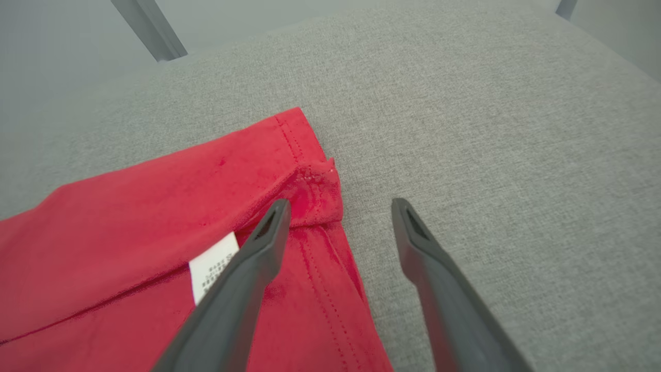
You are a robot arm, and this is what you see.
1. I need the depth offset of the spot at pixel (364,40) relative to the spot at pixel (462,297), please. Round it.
about 7 inches
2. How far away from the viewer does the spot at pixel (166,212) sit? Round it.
about 6 inches
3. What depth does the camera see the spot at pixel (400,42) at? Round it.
about 9 inches
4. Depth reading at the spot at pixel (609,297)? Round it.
about 4 inches
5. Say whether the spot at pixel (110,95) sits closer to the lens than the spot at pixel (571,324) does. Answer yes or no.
no
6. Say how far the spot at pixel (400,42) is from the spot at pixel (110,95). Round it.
about 12 inches
